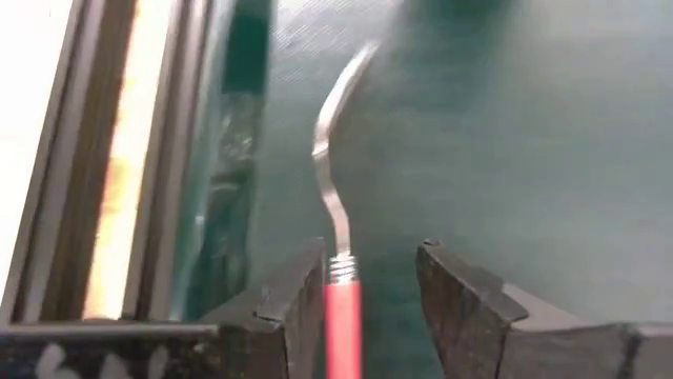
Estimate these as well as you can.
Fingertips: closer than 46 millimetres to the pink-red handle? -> yes
